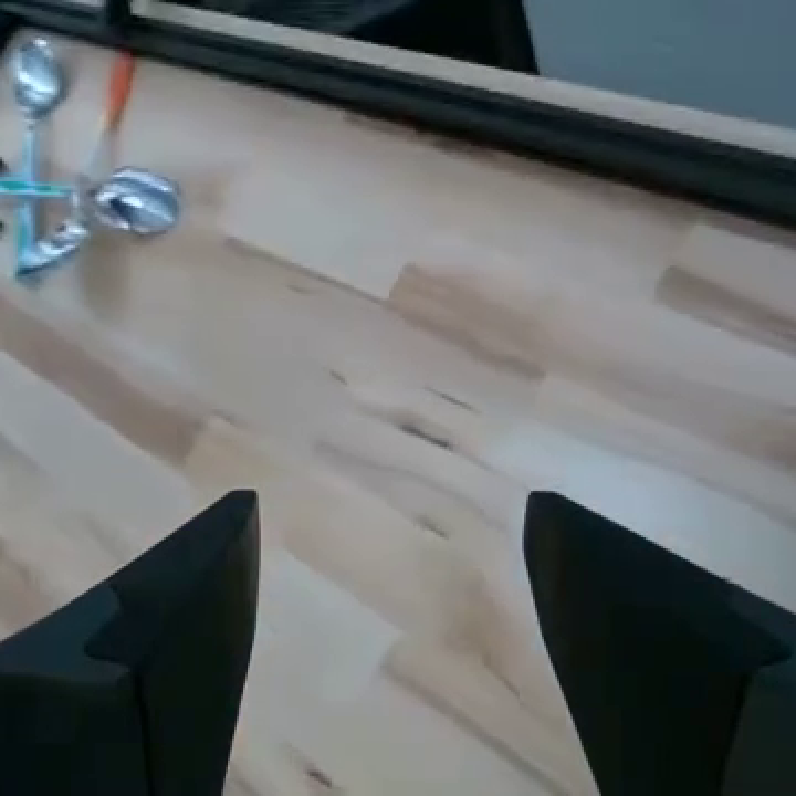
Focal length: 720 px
Prompt: Is the dark frame rail at <606, 142> to your left, gripper-wise?
Response: No

Prompt: In this picture, how far from the camera is the dark frame rail at <606, 142>? Roughly is fine. Don't use digits.
Response: Thirty-three centimetres

Prompt: State the up/down offset of the dark frame rail at <606, 142> from the gripper's pointing line in the tool frame. Roughly is fine. Don't use digits.
Response: Five centimetres up

